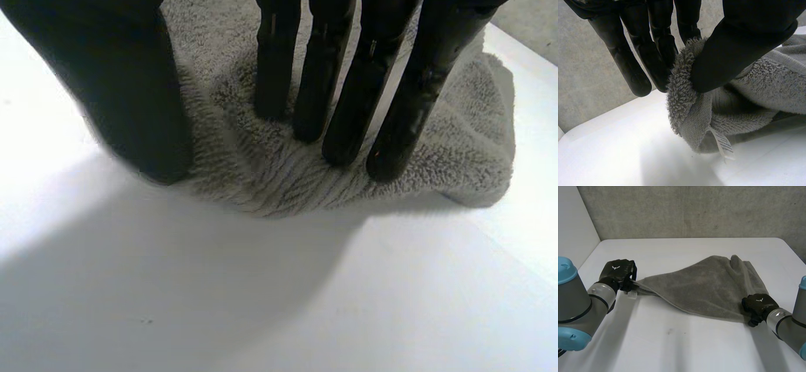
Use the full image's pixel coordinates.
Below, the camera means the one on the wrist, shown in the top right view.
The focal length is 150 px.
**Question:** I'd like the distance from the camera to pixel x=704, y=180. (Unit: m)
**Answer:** 0.193

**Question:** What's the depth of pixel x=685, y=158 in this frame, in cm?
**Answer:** 24.2

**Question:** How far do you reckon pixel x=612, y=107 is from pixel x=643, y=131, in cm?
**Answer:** 33.0

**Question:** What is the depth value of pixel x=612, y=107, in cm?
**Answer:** 63.7

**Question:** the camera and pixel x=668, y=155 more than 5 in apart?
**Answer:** Yes.

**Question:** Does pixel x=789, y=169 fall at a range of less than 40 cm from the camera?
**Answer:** Yes.

